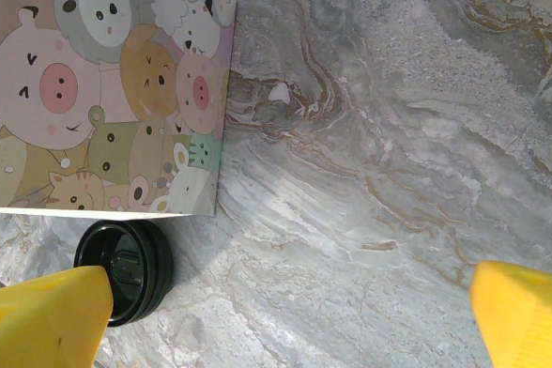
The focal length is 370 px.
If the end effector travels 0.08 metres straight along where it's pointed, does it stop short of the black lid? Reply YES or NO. YES.
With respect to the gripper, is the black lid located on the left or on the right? left
